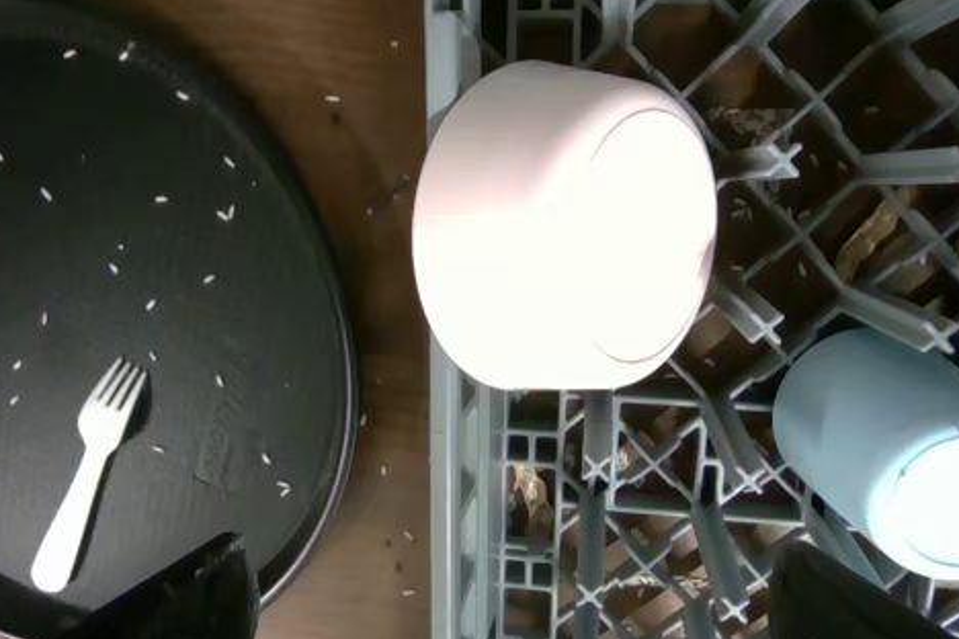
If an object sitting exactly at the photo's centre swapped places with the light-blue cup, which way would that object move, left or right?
right
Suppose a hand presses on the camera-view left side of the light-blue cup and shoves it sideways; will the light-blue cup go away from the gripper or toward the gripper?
away from the gripper
